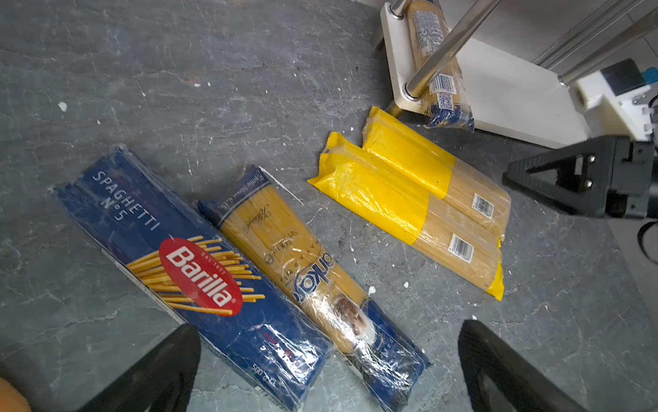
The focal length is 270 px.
quick q: point (256, 258) farther from cam than the Barilla box located at (180, 250)?
A) Yes B) No
A
quick q: point (415, 84) farther from cam than point (137, 270)?
A) Yes B) No
A
quick q: point (104, 328) farther from cam than point (438, 170)?
A) Yes B) No
B
At what distance from the camera does point (19, 141) appear?
A) 11.6 cm B) 24.7 cm
B
What depth would a depth sensor at the camera report for point (87, 142)?
A) 39.5 cm B) 58.4 cm C) 26.7 cm D) 18.1 cm
C
